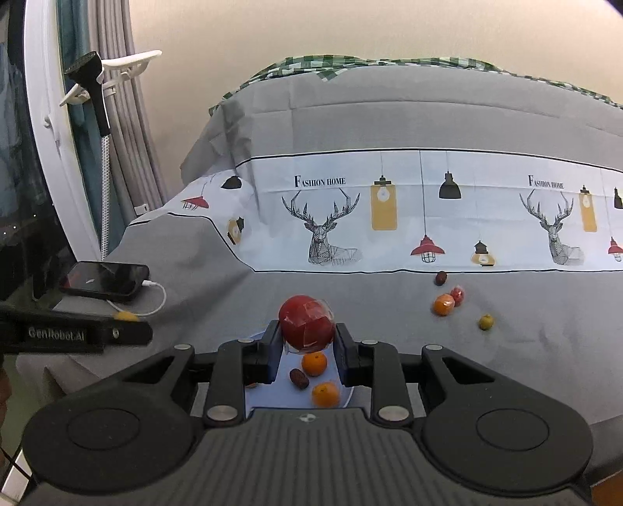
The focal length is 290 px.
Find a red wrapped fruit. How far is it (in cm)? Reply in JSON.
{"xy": [307, 323], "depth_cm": 13.4}
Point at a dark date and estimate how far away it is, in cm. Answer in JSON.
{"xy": [299, 378], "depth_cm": 39.1}
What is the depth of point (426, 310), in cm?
50.3
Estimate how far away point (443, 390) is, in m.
0.064
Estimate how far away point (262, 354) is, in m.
0.101
